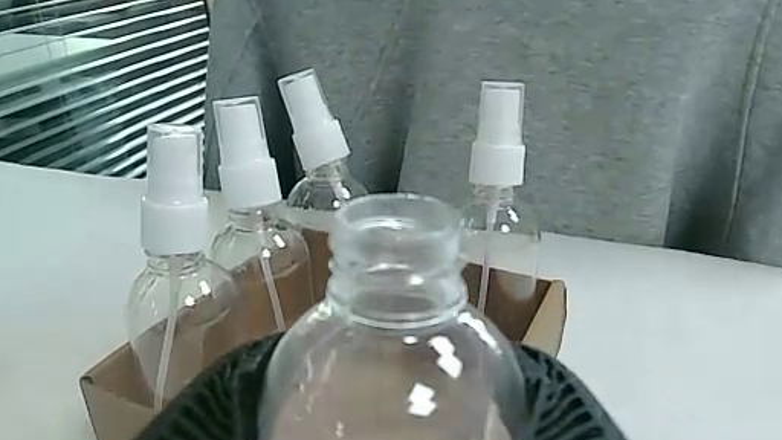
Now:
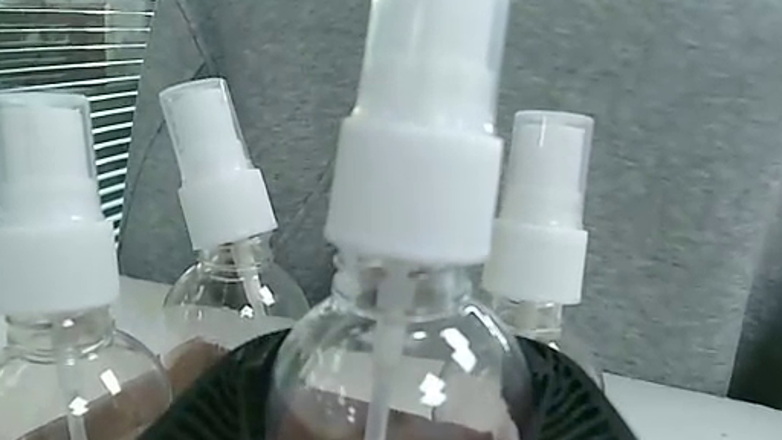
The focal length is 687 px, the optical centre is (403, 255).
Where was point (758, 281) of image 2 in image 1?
[680, 166]
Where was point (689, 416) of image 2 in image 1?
[630, 265]
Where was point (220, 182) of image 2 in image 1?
[317, 132]
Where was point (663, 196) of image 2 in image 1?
[606, 110]
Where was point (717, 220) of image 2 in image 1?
[644, 125]
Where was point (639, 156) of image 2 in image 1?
[587, 82]
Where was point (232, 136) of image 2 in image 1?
[321, 104]
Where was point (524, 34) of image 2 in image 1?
out of view
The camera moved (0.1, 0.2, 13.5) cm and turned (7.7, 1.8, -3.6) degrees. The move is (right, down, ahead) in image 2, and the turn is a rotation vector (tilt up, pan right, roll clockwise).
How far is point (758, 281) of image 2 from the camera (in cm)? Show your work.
In image 1: (680, 166)
Lens distortion: small
Corrected for the turn = (680, 166) rotated by (-7.7, -1.8, 3.6) degrees = (656, 276)
Shift in x = 656 - 758 = -102 px
Pixels from centre = 656 - 403 = 253 px
Depth = (focal length * move right - pixels from centre * move ahead) / shift = (687 * 0.1 - 253 * 13.5) / (-102) = (68.7 - 3415.5) / (-102) = -3346.8 / (-102) = 32.8 cm
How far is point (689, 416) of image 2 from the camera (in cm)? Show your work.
In image 1: (630, 265)
Lens distortion: small
Corrected for the turn = (630, 265) rotated by (-7.7, -1.8, 3.6) degrees = (605, 371)
Shift in x = 605 - 689 = -84 px
Pixels from centre = 605 - 403 = 202 px
Depth = (focal length * move right - pixels from centre * move ahead) / shift = (687 * 0.1 - 202 * 13.5) / (-84) = (68.7 - 2727) / (-84) = -2658.3 / (-84) = 31.6 cm
